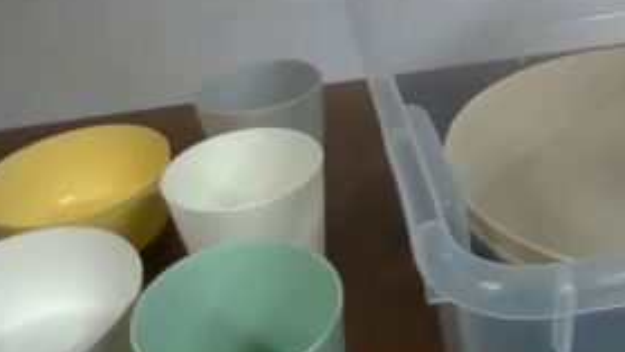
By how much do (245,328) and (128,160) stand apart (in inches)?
8.64

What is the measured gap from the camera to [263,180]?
371 millimetres

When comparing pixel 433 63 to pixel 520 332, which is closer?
pixel 520 332

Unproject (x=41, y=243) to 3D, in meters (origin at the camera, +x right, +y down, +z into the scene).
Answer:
(-0.140, 0.035, 0.383)

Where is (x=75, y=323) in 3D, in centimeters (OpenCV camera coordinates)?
(-12.3, 7.7, 38.4)

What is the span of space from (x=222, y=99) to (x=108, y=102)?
9.02 inches

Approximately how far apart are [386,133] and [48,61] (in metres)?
0.446

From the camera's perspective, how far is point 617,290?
0.530 feet

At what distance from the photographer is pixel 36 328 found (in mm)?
384

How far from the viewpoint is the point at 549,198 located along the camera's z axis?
0.377m

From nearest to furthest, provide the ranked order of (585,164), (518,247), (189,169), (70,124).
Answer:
(518,247) → (189,169) → (585,164) → (70,124)

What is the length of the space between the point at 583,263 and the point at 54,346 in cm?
29.2

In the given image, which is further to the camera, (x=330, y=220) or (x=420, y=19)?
(x=330, y=220)

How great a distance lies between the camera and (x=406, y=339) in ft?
1.108

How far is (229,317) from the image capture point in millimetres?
295

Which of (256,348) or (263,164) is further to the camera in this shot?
(263,164)

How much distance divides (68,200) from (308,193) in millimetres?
228

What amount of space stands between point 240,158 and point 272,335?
0.106 metres

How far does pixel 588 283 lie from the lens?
162 millimetres

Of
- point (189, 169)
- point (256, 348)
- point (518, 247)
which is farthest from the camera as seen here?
point (189, 169)

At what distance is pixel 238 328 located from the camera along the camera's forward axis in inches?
11.75

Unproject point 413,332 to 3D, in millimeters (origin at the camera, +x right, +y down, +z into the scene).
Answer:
(48, 74, 341)

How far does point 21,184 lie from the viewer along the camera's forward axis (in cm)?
47.2
